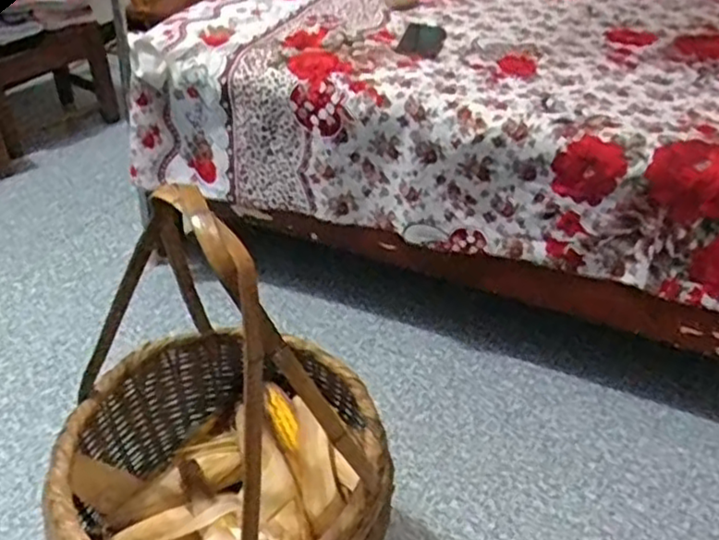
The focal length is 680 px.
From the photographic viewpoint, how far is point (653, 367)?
1190 millimetres

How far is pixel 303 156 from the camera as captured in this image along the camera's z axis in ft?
3.963

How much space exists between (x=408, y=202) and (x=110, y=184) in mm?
935

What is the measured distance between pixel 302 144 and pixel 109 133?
3.222ft

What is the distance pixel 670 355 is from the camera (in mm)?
1145

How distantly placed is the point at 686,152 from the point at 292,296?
78.0 cm

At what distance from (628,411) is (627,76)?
582 millimetres

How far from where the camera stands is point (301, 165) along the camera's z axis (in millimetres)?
1221

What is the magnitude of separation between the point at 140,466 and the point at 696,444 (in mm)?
893

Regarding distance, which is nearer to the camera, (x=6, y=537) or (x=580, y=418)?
(x=6, y=537)

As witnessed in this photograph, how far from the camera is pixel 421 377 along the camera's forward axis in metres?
1.255

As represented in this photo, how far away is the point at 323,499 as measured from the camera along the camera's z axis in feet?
2.715

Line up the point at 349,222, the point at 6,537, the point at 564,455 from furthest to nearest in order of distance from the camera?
the point at 349,222, the point at 564,455, the point at 6,537

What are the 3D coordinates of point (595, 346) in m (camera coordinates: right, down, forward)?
(0.420, 0.136, 1.216)

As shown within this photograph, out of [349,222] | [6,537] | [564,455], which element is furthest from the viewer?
[349,222]

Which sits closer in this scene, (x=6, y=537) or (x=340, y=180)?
(x=6, y=537)

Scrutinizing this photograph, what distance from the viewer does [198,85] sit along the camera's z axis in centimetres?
121.1

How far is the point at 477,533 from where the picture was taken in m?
1.016

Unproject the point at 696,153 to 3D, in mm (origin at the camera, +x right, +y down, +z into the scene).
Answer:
(482, -167, 979)

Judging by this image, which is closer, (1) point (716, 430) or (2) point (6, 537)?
(2) point (6, 537)

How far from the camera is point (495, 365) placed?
1.286 m

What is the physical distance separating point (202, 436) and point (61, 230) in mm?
823

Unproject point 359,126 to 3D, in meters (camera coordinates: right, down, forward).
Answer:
(-0.001, -0.239, 1.137)
